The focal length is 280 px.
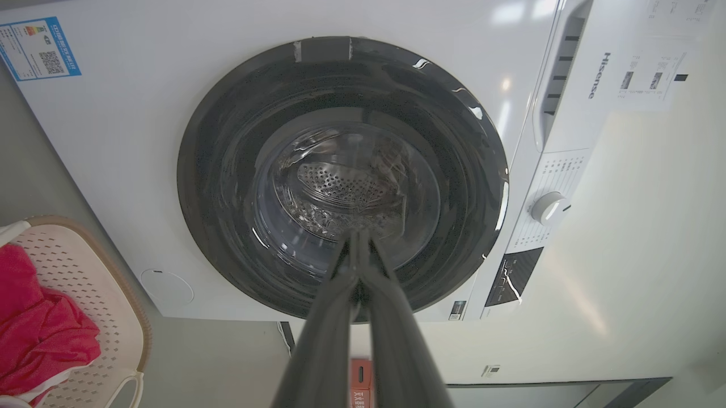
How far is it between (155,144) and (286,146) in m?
0.203

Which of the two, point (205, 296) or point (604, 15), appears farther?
point (205, 296)

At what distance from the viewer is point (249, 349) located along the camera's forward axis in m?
1.178

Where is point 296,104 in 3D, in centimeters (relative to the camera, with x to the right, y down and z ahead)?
(-9.0, -15.3, 38.1)

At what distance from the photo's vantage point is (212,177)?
42.7cm

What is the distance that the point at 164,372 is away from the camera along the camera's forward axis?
716 millimetres

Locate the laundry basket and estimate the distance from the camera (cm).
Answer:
(85, 283), 42.1 cm

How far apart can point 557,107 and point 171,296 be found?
84.4cm

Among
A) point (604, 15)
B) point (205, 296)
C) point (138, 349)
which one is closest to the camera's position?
point (604, 15)

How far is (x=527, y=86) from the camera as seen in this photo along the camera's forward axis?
39.0cm

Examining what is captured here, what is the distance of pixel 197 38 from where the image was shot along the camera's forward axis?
351 millimetres

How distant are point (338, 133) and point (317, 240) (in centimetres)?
23.3

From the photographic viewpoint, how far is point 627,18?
0.357 meters

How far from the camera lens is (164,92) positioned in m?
0.387

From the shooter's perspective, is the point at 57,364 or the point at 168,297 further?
the point at 168,297

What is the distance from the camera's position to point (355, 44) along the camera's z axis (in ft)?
1.098

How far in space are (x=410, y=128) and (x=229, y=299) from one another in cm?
54.1

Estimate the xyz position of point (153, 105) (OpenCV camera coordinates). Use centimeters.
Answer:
(-30.1, -16.1, 39.7)
